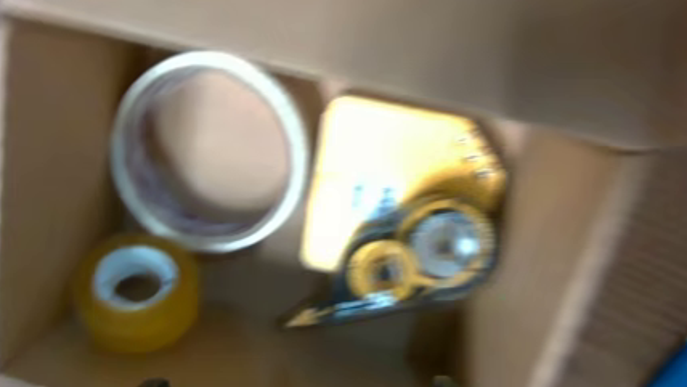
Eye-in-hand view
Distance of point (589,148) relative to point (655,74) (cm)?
2.9
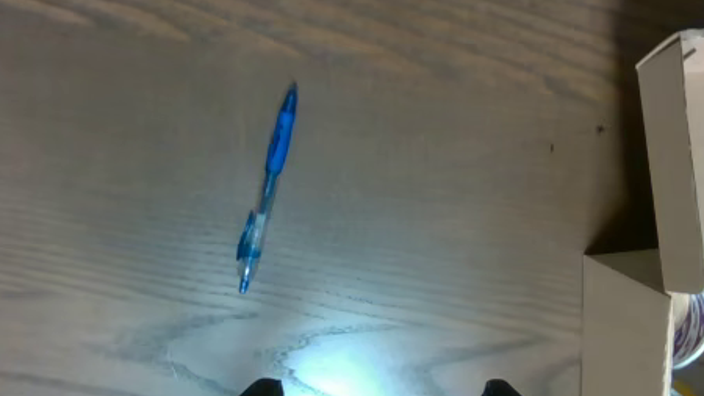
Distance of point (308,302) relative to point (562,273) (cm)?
19.2
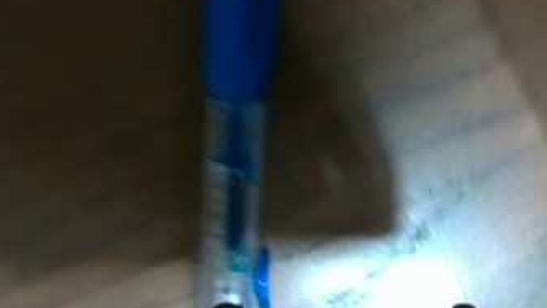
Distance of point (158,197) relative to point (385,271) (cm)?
5.1
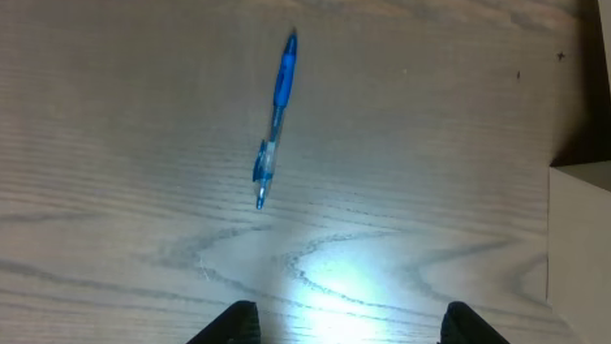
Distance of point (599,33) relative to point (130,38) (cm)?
37.6
